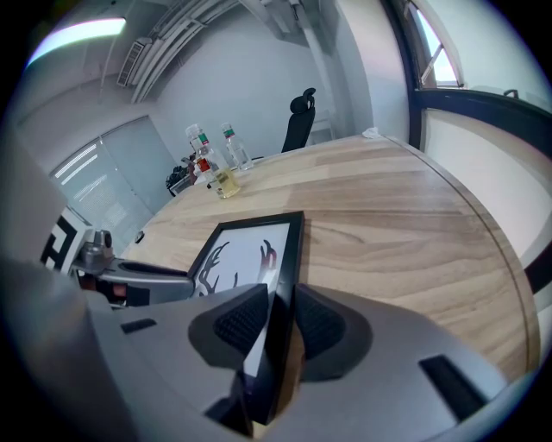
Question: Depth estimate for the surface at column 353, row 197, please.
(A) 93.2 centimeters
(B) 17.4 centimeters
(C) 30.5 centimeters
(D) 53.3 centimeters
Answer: B

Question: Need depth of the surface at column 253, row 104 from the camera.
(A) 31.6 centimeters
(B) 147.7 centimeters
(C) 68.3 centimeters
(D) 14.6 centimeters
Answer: B

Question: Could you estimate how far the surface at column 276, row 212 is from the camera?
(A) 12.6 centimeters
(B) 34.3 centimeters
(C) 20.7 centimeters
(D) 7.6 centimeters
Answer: C

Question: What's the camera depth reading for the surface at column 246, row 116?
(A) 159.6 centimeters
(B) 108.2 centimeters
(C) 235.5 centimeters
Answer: A

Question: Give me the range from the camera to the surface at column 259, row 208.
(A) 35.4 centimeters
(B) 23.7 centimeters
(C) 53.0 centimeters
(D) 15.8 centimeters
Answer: B

